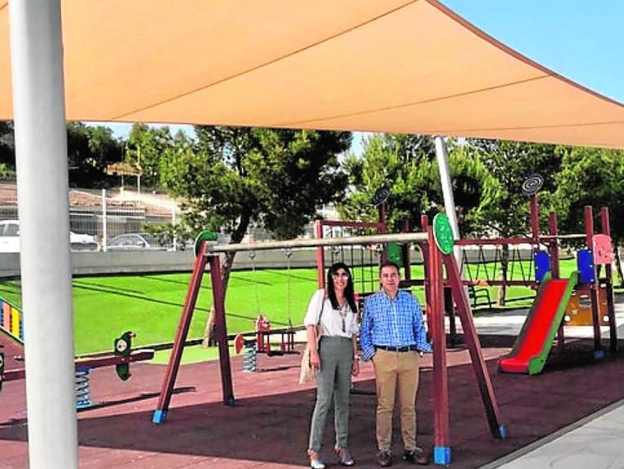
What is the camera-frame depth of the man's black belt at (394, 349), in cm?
568.4
